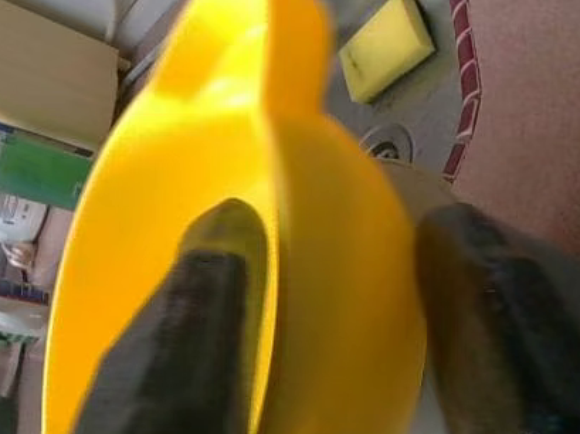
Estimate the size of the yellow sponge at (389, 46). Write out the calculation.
Actual size ~ 9.9 cm
Endpoints: (348, 88), (420, 16)
Apparent size = sqrt((420 - 348)**2 + (88 - 16)**2) = 102 px
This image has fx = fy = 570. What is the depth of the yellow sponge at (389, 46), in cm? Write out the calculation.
Distance = focal length * actual size / apparent size = 570 * 9.9 / 102 = 55.3 cm
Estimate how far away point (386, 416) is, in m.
0.089
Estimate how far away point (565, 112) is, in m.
0.232
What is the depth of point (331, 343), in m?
0.083
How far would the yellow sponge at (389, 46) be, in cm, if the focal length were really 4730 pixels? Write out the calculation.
Distance = focal length * actual size / apparent size = 4730 * 9.9 / 102 = 459.1 cm
